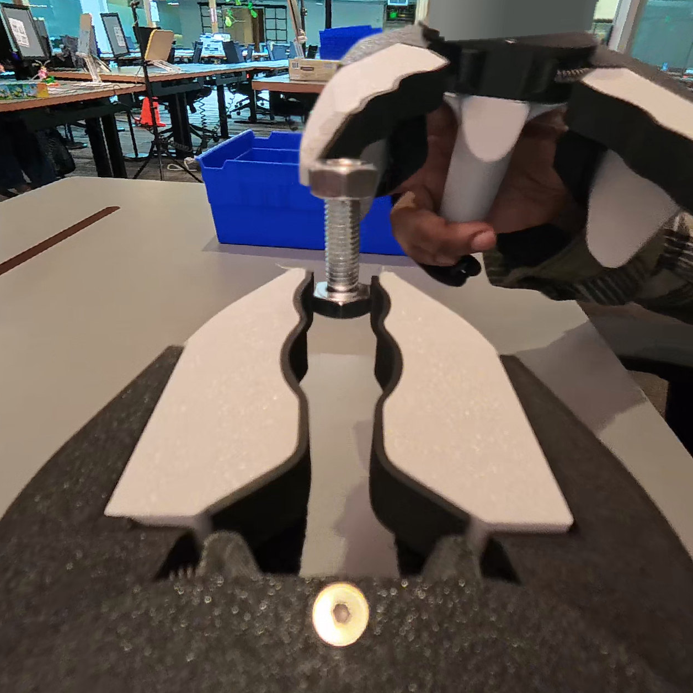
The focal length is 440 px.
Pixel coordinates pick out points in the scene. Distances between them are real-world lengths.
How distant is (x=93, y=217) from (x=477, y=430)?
0.663 metres

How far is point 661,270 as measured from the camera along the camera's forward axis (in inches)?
12.58

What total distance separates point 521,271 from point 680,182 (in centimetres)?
16.3

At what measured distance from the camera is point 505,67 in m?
0.166

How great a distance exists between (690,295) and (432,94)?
0.304 meters

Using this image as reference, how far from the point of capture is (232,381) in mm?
86

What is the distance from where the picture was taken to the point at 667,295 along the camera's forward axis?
1.118 ft

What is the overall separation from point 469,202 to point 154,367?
170 mm

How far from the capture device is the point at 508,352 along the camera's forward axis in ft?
1.198

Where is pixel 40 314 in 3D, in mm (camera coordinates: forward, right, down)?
(388, -267, -31)

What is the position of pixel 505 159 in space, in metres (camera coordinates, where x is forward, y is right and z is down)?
(0.188, 0.070, -0.083)

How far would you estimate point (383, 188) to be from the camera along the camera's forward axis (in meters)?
0.182

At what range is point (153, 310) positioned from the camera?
400 millimetres

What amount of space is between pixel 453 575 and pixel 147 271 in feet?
1.566

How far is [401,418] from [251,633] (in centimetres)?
4.0

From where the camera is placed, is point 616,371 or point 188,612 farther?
point 616,371

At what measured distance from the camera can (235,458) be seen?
0.073 meters

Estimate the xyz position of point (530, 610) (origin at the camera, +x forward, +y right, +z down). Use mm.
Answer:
(53, 21, 29)

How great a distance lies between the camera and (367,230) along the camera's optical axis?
1.646 feet
